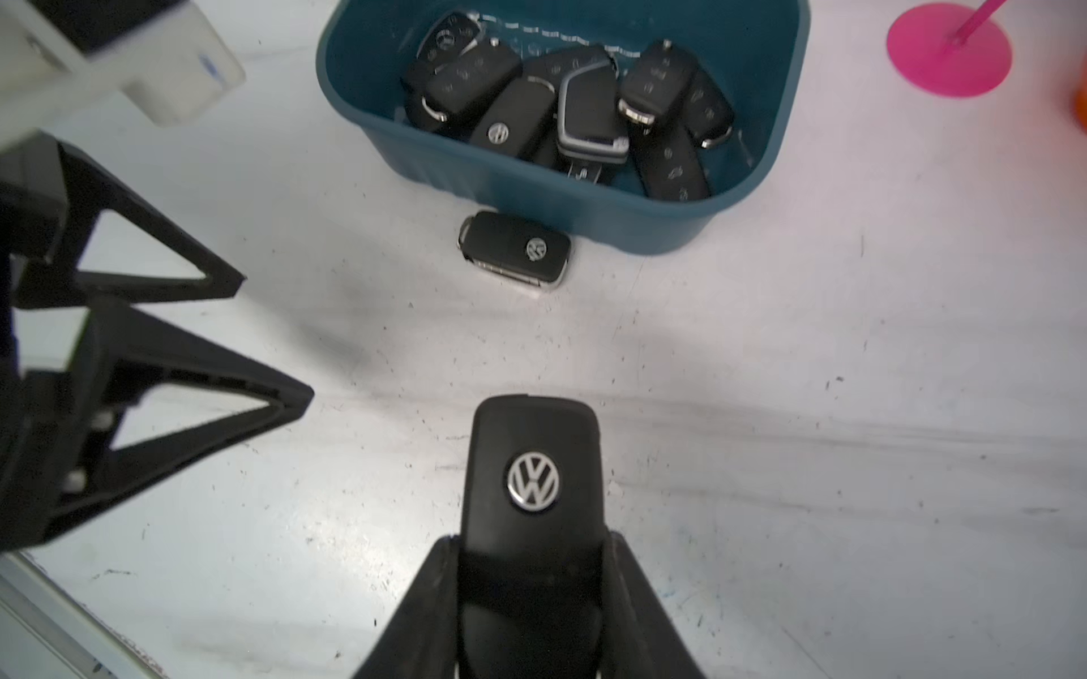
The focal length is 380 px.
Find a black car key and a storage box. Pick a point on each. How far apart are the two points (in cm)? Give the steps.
Black car key: at (533, 470), depth: about 8.9 cm
Storage box: at (616, 216), depth: about 19.2 cm
Gap in the image plane: about 9.6 cm
Depth gap = 19.2 - 8.9 = 10.3 cm
Distance = sqrt(gap in the image plane^2 + depth gap^2) = sqrt(9.6^2 + 10.3^2) = 14.1 cm
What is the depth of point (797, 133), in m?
0.252
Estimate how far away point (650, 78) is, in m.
0.230
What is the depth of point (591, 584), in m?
0.080
